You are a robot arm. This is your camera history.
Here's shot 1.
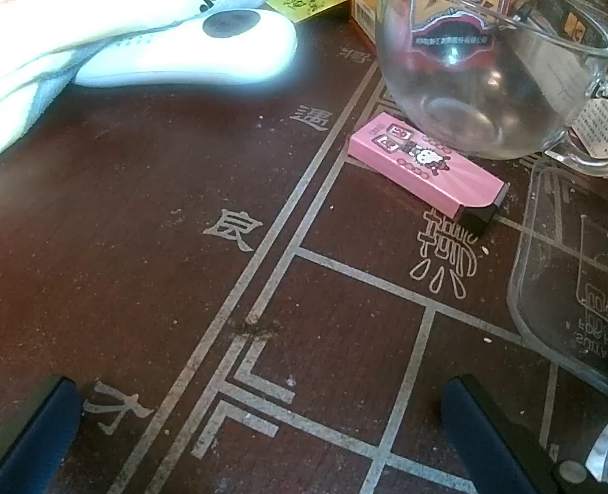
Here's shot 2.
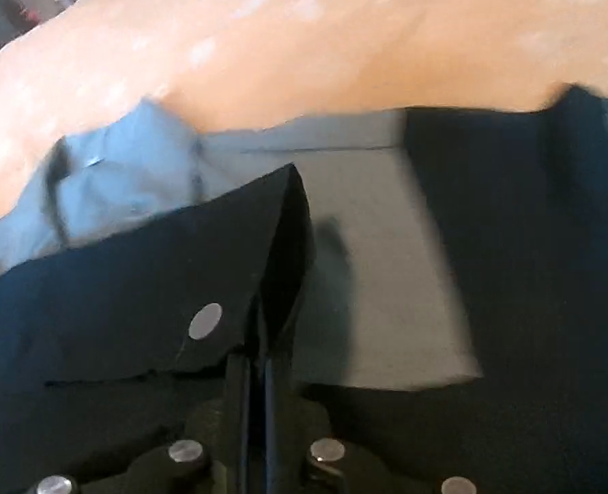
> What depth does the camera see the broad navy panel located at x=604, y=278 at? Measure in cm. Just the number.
12.7
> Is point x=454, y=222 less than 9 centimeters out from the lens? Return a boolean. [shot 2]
False
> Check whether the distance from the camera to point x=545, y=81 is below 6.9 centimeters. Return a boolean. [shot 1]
False
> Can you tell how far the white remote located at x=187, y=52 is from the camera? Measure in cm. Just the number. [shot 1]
16.9
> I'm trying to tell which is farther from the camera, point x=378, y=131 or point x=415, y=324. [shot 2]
point x=378, y=131
